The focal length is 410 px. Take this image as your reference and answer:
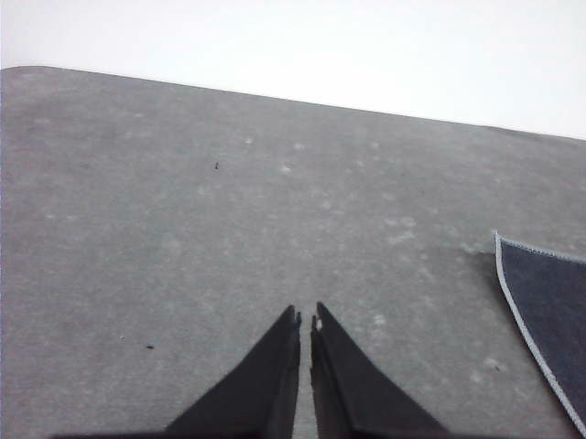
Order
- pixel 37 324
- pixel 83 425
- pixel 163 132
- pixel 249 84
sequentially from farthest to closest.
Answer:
pixel 249 84, pixel 163 132, pixel 37 324, pixel 83 425

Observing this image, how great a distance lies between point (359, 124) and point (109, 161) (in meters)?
0.38

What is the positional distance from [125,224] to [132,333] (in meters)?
0.12

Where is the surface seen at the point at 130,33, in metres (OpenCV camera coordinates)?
(-0.272, -0.290, 0.652)

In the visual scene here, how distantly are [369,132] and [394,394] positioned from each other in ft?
1.96

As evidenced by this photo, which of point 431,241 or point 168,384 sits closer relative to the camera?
point 168,384

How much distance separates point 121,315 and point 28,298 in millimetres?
60

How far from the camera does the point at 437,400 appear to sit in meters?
0.25

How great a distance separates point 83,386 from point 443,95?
2.279ft

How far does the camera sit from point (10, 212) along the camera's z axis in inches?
13.25

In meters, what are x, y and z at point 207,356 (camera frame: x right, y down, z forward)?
(-0.058, 0.082, 0.250)

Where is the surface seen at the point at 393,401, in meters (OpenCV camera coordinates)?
(0.016, 0.034, 0.077)

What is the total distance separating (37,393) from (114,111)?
1.407ft

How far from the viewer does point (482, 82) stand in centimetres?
72.2

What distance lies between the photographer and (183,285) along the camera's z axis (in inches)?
11.70

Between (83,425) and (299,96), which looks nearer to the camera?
(83,425)

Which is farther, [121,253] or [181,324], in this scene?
[121,253]

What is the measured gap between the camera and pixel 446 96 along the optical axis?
2.403 ft

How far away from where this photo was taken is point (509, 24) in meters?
0.67

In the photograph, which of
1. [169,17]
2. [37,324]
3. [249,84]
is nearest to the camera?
[37,324]

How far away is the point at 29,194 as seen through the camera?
1.189ft

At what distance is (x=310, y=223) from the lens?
1.291 ft

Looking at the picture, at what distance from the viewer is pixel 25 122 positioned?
48.4 centimetres
